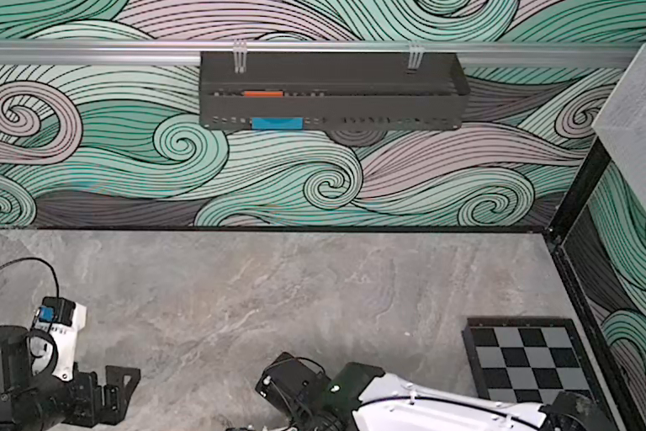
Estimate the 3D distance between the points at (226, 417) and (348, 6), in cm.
66.4
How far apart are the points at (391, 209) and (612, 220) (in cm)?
39.3
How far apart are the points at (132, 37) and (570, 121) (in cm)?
77.5
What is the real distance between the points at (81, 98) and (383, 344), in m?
0.67
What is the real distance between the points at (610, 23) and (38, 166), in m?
1.00
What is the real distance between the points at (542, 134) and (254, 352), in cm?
65.8
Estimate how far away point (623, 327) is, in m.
1.08
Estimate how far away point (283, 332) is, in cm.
107.9
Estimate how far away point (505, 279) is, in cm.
115.3
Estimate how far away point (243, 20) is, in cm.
95.1
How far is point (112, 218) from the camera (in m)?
1.25
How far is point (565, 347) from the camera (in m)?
1.01
